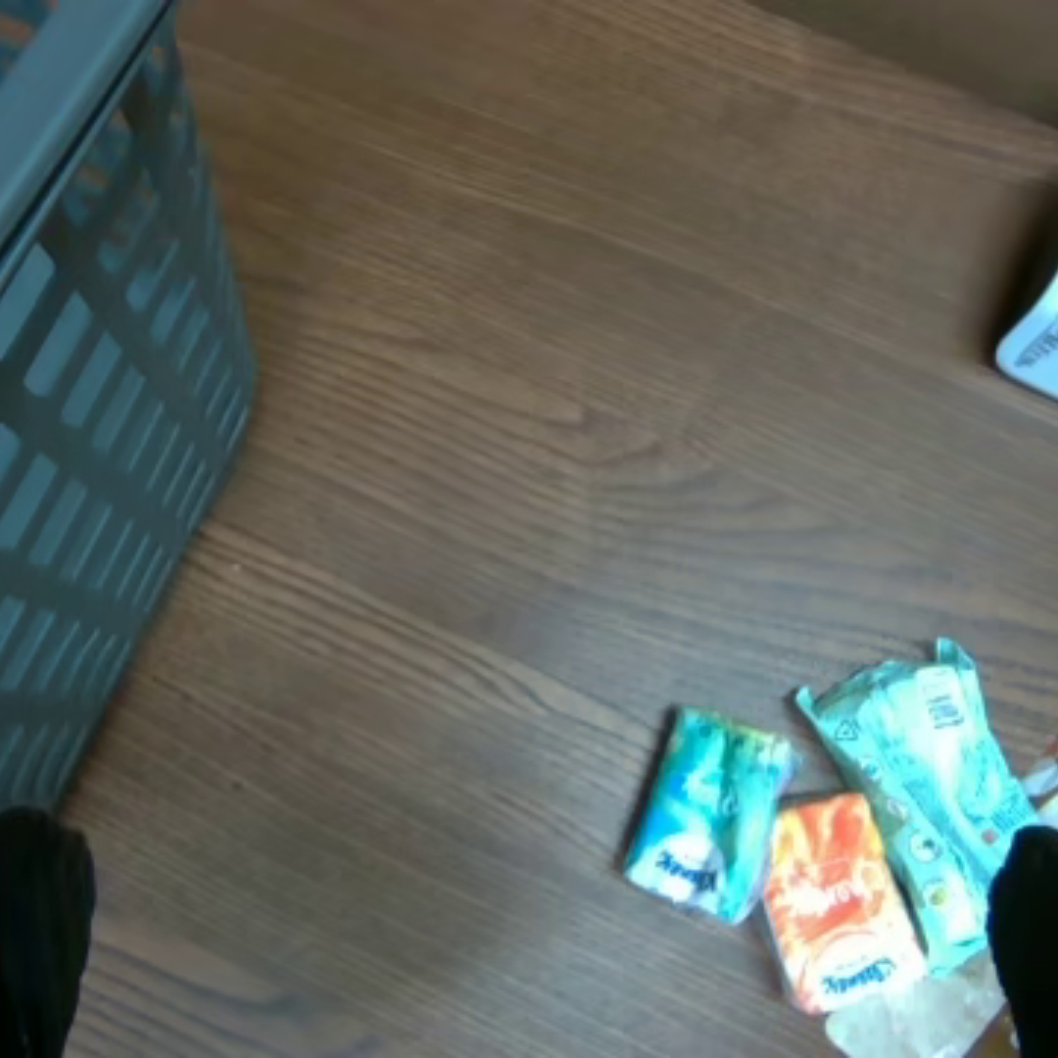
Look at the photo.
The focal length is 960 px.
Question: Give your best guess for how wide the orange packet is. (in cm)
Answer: 5

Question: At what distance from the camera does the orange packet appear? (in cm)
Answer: 37

